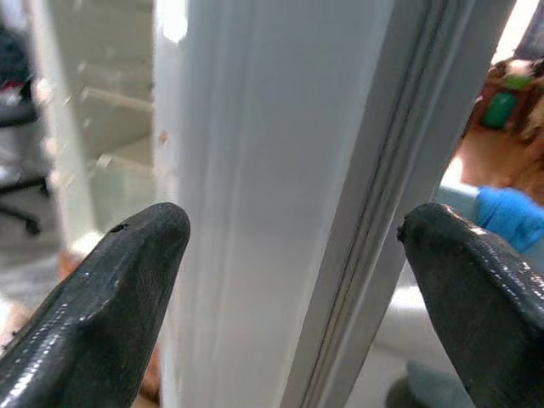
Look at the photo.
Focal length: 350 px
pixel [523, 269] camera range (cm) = 7
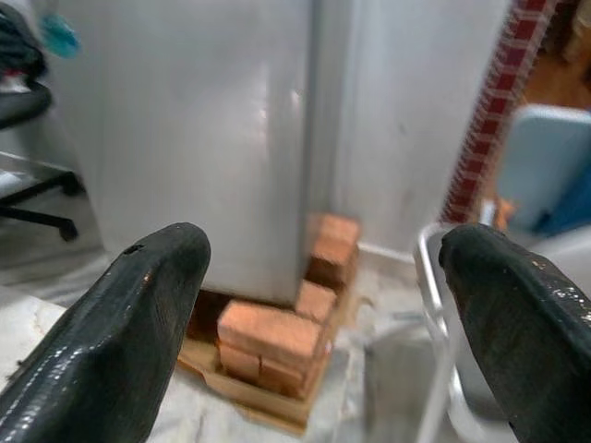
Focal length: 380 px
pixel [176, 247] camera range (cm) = 8
